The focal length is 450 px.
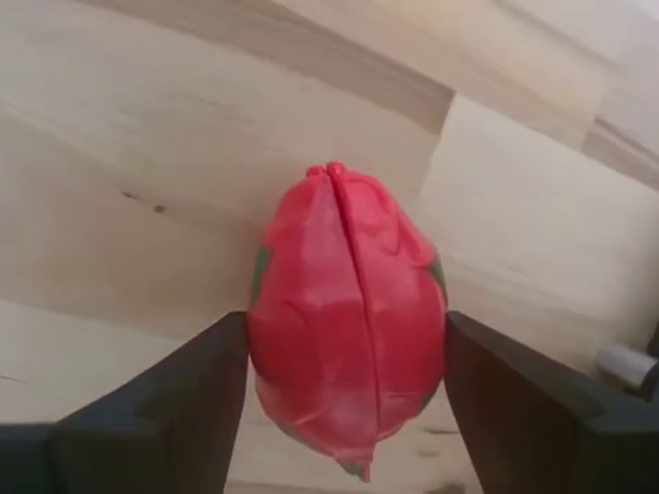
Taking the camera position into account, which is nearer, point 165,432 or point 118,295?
point 165,432

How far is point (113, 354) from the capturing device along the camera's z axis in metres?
0.12

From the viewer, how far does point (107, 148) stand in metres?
0.11

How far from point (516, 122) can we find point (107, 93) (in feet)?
0.38

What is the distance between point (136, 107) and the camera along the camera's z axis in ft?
0.36

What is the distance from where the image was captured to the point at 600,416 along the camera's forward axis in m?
0.06

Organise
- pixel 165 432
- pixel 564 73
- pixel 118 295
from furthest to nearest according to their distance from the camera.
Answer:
pixel 564 73
pixel 118 295
pixel 165 432

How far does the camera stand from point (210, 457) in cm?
7.4

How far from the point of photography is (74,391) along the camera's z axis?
0.392ft

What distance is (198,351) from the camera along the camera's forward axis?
79 millimetres

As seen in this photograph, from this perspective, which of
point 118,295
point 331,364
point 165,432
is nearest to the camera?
point 165,432

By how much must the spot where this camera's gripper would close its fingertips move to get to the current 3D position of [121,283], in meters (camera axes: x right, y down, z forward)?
(-0.061, -0.009, 0.007)

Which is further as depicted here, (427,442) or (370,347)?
(427,442)

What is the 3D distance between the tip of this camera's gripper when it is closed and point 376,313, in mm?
20

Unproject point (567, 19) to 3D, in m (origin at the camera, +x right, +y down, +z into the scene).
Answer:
(0.070, -0.067, 0.134)

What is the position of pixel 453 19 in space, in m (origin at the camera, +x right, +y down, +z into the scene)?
(0.034, -0.063, 0.125)

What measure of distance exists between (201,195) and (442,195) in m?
0.07

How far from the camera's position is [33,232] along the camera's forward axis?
0.11 metres

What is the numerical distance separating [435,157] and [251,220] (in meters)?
0.06

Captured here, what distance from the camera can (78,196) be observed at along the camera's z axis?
0.11 metres

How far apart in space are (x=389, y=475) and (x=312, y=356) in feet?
0.29

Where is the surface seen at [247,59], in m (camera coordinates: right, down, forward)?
(-0.021, -0.048, 0.113)

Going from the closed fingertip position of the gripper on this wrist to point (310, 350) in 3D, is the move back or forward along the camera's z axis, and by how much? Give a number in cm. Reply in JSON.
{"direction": "back", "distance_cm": 1.9}

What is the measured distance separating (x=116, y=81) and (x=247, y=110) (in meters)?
0.03

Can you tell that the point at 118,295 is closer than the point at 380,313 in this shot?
No

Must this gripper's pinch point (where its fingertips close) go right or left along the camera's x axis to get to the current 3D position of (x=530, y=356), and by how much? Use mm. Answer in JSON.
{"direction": "right", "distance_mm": 31}

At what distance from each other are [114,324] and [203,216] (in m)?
0.04
